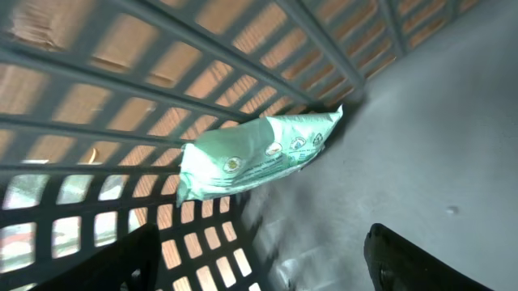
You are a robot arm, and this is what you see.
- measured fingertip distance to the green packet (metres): 0.081
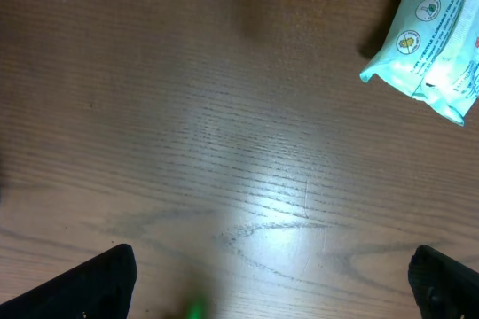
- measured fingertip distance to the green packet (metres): 0.161
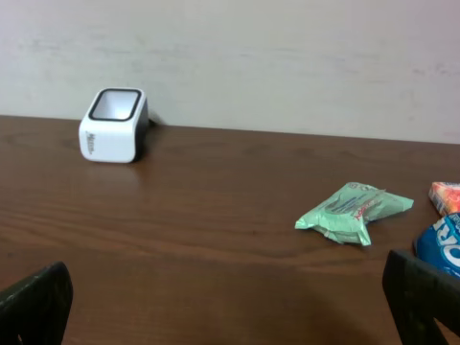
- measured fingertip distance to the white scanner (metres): 0.411
